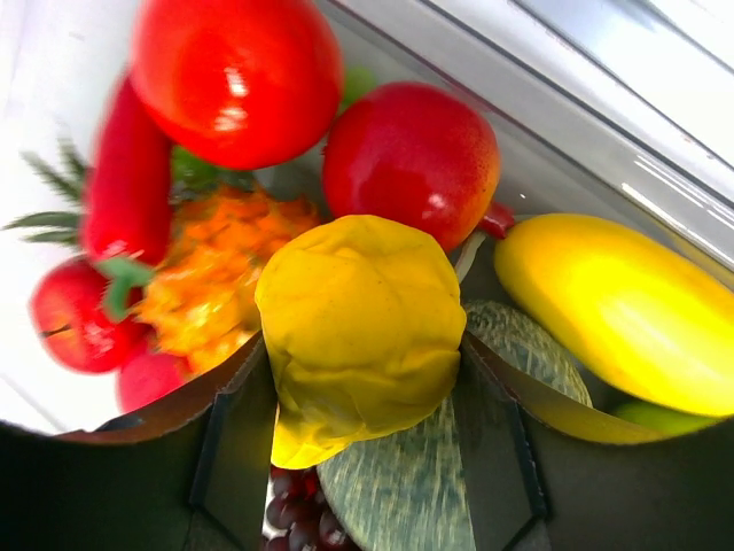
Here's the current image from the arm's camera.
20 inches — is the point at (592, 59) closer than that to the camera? Yes.
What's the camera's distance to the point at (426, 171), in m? 0.169 meters.
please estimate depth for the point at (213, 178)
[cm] I'd say 20.8 centimeters.
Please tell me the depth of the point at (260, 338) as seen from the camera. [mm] Looks like 132 millimeters.
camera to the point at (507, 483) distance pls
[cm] Close to 8.5 centimeters.
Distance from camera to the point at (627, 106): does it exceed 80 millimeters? Yes.
